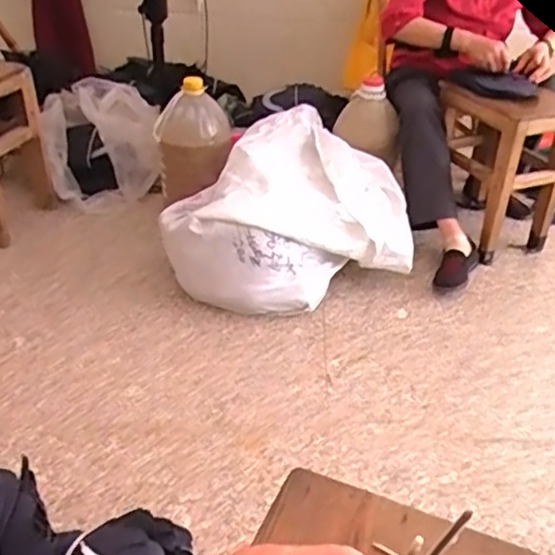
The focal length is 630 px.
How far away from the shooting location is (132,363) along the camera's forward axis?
51.96 inches

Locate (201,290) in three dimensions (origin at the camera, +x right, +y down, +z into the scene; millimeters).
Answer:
(-171, 29, 1437)

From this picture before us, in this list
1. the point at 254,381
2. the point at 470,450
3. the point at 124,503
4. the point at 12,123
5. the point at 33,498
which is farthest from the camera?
the point at 12,123

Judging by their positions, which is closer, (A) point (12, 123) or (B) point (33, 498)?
(B) point (33, 498)

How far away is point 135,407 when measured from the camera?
121.0 centimetres

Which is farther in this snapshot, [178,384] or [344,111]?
[344,111]

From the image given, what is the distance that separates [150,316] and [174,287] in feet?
0.34

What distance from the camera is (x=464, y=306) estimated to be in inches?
59.55

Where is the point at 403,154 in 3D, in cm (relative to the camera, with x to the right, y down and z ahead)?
(33.7, -32.8, 169.6)

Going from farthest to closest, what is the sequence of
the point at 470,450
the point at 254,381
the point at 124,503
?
the point at 254,381, the point at 470,450, the point at 124,503

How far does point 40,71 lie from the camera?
5.967 ft

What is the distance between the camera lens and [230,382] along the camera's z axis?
1.27 metres

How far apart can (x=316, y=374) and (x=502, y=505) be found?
0.43 m

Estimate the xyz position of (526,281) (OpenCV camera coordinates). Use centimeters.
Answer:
(64.1, 1.0, 161.6)

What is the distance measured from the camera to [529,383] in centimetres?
129.9

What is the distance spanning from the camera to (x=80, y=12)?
2.14 m

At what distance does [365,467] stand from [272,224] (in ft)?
1.81

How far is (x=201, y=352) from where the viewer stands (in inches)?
53.00

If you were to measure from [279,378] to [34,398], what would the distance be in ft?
1.57

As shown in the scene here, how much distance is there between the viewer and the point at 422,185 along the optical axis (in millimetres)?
1667

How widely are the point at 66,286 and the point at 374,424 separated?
0.80 metres

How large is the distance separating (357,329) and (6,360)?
748 millimetres

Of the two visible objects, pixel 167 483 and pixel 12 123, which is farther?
pixel 12 123
